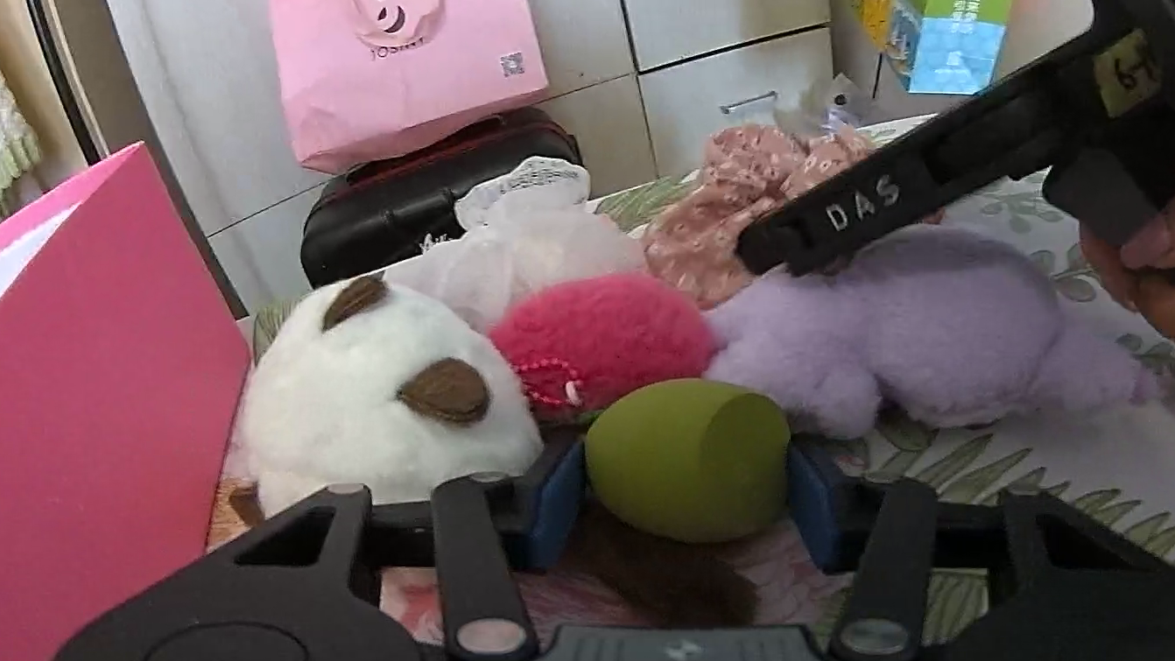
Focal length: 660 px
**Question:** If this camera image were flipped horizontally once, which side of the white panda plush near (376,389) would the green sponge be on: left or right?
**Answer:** left

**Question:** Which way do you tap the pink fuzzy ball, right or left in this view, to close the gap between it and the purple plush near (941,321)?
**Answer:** right

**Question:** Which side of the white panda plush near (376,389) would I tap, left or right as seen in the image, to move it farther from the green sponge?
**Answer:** right

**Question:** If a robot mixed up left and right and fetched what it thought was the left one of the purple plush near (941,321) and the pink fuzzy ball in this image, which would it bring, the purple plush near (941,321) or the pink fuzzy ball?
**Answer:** the purple plush

